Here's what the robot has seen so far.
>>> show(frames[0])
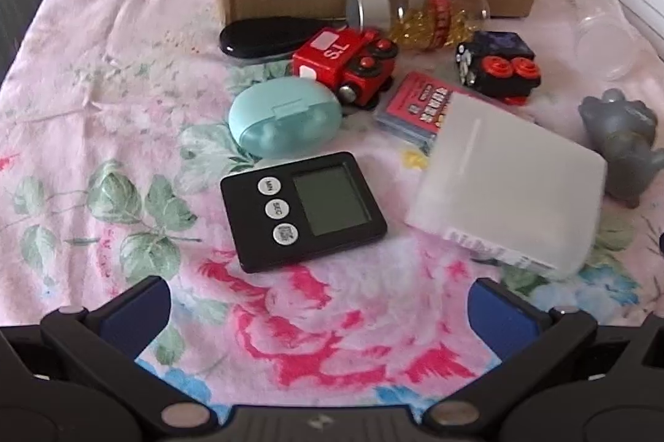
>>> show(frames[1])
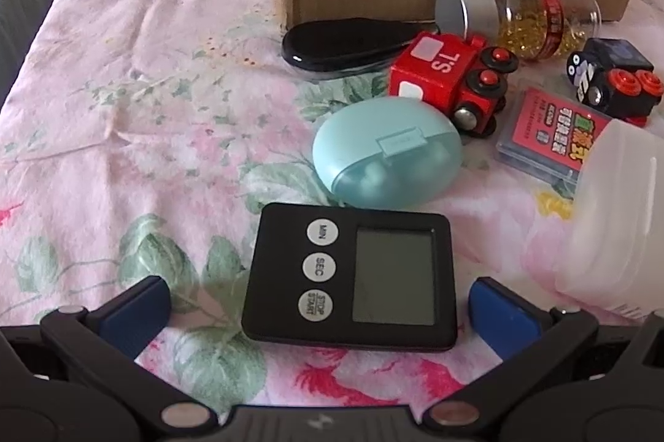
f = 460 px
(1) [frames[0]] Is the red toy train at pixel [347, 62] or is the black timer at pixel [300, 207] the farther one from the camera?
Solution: The red toy train sits farther back.
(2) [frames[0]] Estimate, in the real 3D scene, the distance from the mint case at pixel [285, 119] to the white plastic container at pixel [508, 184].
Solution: Roughly 113 mm in a straight line.
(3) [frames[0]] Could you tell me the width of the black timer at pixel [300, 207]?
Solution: 69 mm wide.
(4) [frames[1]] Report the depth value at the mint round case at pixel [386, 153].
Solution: Its depth is about 165 mm.
